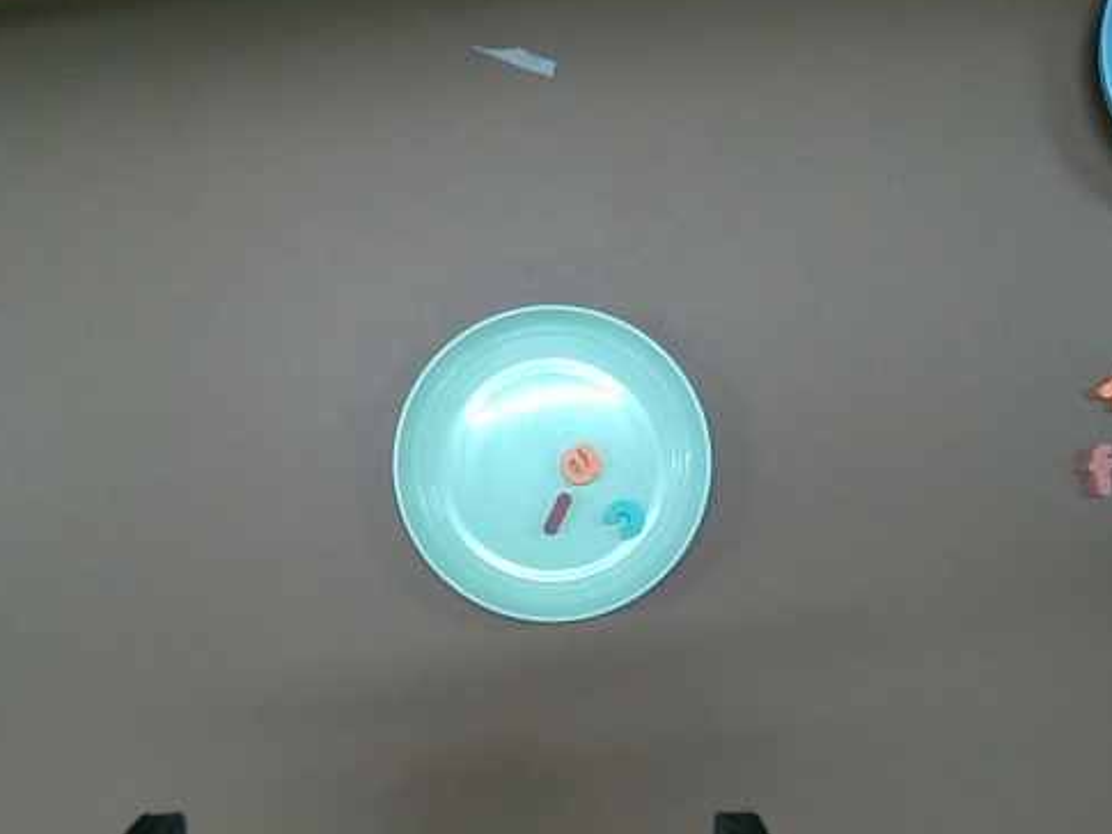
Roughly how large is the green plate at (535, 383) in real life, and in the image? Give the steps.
Real span ≈ 19.7 cm
Opposite edges: (440, 575), (664, 352)
Apparent span = √((664 - 440)² + (575 - 352)²) = 316 px
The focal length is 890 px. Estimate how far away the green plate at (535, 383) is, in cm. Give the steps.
Depth = focal length · real span / apparent span = 890 · 19.7 / 316 = 55.5 cm
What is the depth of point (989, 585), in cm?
57.2
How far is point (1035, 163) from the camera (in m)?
0.56
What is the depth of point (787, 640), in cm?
57.7
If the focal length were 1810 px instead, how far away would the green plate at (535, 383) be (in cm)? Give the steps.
Depth = focal length · real span / apparent span = 1810 · 19.7 / 316 = 112.8 cm
